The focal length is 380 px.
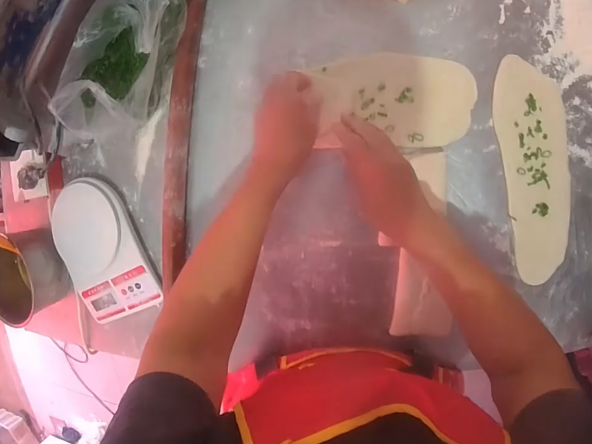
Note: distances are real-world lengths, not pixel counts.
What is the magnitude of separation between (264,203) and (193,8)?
30.3 centimetres

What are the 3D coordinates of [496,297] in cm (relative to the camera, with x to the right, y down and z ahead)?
(19.7, 8.0, 33.2)

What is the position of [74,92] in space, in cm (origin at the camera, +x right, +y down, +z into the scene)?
(-26.2, -14.3, 36.4)

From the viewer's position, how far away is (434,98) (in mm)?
450

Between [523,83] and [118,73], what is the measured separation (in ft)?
1.902

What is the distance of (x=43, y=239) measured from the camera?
1.656 feet

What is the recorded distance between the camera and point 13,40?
35.2 centimetres

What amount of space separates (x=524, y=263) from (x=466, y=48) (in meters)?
0.318

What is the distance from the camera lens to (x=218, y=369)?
33.1 centimetres

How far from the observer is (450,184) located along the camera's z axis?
46.9 cm

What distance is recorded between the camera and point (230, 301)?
1.117ft

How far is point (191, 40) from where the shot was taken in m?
0.447

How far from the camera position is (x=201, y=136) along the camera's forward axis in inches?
19.61

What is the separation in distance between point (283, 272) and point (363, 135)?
216 millimetres

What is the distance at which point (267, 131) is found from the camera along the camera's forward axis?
373mm

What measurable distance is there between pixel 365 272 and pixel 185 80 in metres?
0.352

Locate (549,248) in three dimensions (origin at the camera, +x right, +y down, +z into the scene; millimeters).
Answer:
(370, 49, 463)
